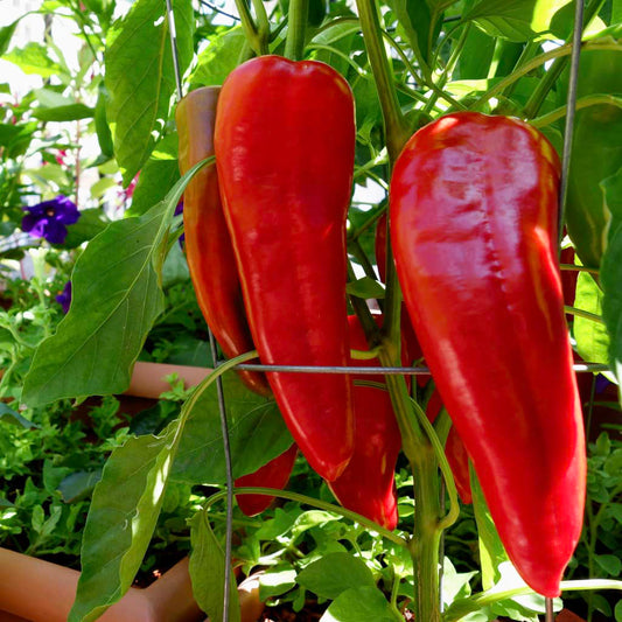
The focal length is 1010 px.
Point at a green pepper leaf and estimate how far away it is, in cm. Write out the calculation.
Position in the image: (243, 434)
Opposite edges: (173, 472), (275, 405)
Size in the image = √((275 - 173)² + (472 - 405)²) = 122 px
Actual size ≈ 5.2 cm
Distance = focal length × actual size / size in the image = 1010 × 5.2 / 122 = 43.0 cm
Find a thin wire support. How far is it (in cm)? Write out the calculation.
Position in the image: (382, 370)
Opposite edges: (238, 367), (606, 370)
Size in the image = √((606 - 238)² + (370 - 367)²) = 368 px
Actual size ≈ 12.1 cm
Distance = focal length × actual size / size in the image = 1010 × 12.1 / 368 = 33.2 cm
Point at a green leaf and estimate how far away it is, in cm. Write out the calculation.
Position in the image: (106, 308)
Opposite edges: (48, 402), (200, 163)
Size in the image = √((200 - 48)² + (402 - 163)²) = 283 px
Actual size ≈ 10.7 cm
Distance = focal length × actual size / size in the image = 1010 × 10.7 / 283 = 38.2 cm
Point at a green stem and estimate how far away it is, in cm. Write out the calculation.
Position in the image: (314, 503)
Opposite edges: (214, 494), (407, 543)
Size in the image = √((407 - 214)² + (543 - 494)²) = 199 px
Actual size ≈ 7.8 cm
Distance = focal length × actual size / size in the image = 1010 × 7.8 / 199 = 39.6 cm
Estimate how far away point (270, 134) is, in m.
0.35
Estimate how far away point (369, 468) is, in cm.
41.0
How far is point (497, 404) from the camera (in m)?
0.31
